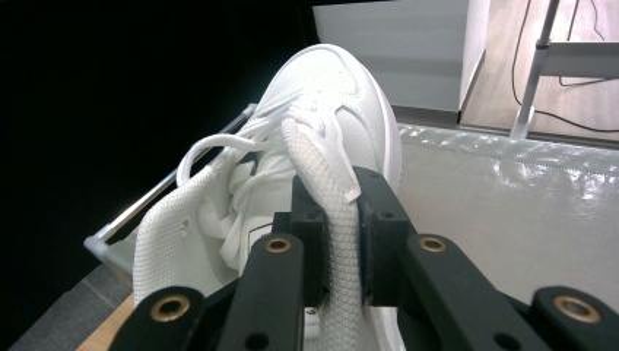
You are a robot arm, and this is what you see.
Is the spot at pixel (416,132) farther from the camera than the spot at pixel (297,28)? No
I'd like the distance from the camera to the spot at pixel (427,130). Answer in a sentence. Seen from the camera, the spot at pixel (427,130) lies at a depth of 32.6 centimetres.
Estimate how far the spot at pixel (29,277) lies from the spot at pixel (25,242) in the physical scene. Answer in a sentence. The distance from the spot at pixel (25,242) to the spot at pixel (29,277) is 13.4 centimetres.
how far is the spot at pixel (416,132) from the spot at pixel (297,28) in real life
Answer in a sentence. The Euclidean distance from the spot at pixel (297,28) to the spot at pixel (416,132) measures 104.3 centimetres.
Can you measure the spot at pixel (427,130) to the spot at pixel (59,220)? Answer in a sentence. The straight-line distance between the spot at pixel (427,130) and the spot at pixel (59,220) is 121.4 centimetres.
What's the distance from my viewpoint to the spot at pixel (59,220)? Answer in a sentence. Seen from the camera, the spot at pixel (59,220) lies at a depth of 105.0 centimetres.
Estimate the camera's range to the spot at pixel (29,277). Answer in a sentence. Measured from the camera, the spot at pixel (29,277) is 103.4 centimetres away.
